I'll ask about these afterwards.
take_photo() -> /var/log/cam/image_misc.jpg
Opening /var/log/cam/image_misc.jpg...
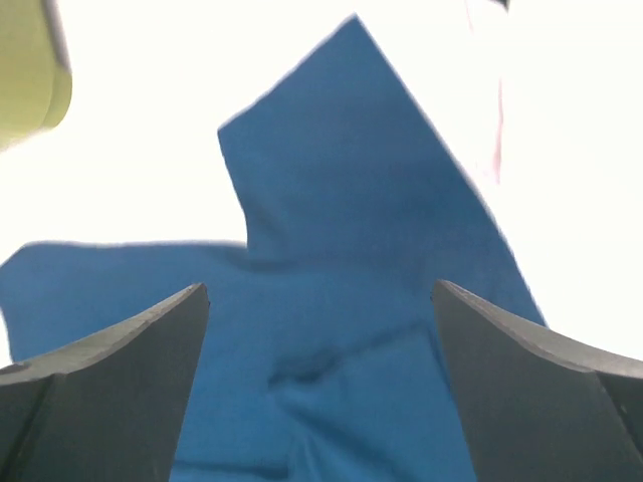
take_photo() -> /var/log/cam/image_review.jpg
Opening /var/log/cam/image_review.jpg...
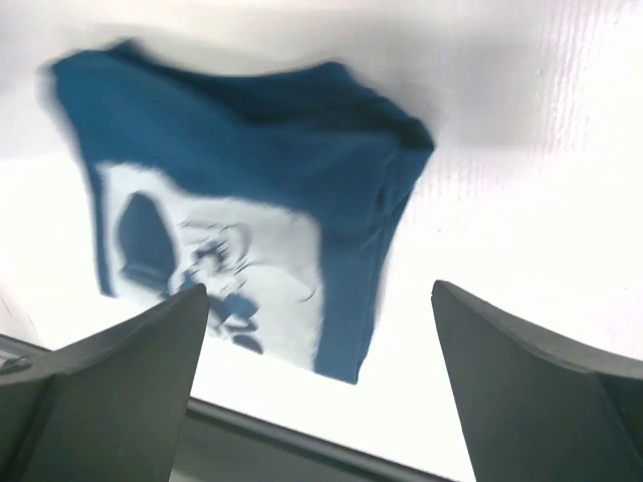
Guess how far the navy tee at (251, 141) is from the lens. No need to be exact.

Around 0.23m.

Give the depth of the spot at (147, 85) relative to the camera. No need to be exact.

Looks like 0.24m.

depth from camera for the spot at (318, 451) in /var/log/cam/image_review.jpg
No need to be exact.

0.39m.

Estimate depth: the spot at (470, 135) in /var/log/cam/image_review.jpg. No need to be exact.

It's about 0.21m away.

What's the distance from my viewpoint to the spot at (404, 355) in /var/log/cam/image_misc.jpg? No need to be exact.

About 0.33m.

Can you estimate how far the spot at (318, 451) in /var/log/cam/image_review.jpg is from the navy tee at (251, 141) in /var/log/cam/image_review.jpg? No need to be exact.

Roughly 0.31m.

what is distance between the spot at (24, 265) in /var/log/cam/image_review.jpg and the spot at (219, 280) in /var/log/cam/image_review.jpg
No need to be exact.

0.31m

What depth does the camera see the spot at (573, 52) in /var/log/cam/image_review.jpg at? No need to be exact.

It's about 0.18m away.

